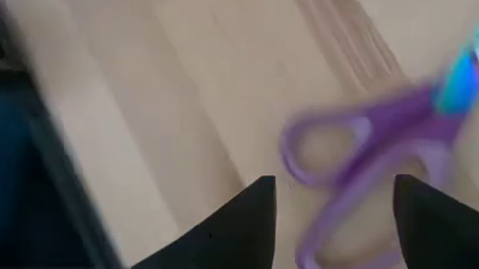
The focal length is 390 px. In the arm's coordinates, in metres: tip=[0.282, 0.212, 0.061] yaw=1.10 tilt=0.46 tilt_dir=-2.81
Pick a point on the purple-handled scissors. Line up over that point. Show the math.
Purple-handled scissors: at (392, 165)
Spot straight below the gripper: (372, 158)
Offset right in the image ~ 0.009 m
Offset up in the image ~ -0.003 m
Image right, in the arm's axes = (cos(yaw), sin(yaw)) = (cos(1.10), sin(1.10)) = (0.454, 0.891)
Image up, in the arm's axes = (-sin(yaw), cos(yaw)) = (-0.891, 0.454)
Move = offset right * image right + offset up * image up = 0.009 * (0.454, 0.891) + (-0.003) * (-0.891, 0.454) = (0.007, 0.007) m
Goal = tip + move = (0.282, 0.212) + (0.007, 0.007) = (0.289, 0.219) m
Distance to move = sqrt(0.007**2 + 0.007**2) = 0.010 m
Lined up before moving (within 0.02 m)? 0.010 < 0.02, so yes
